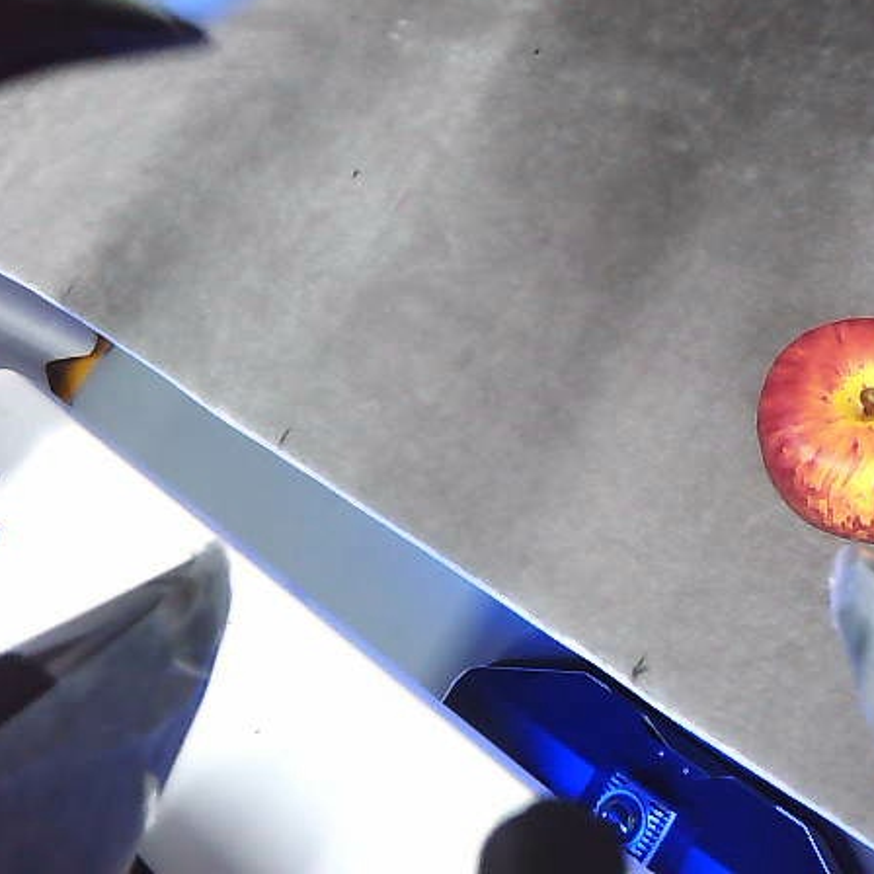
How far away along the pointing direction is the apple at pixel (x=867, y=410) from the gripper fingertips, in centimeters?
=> 14.6 cm
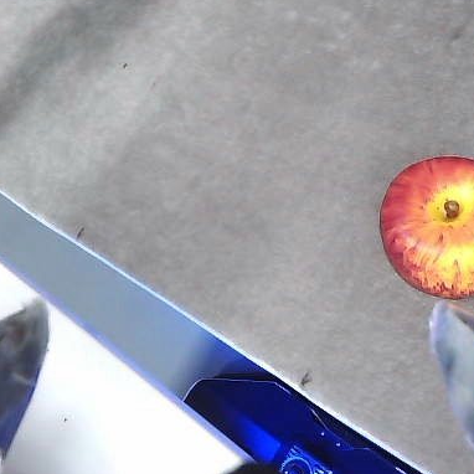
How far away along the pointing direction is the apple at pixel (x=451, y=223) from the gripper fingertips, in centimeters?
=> 14.0 cm
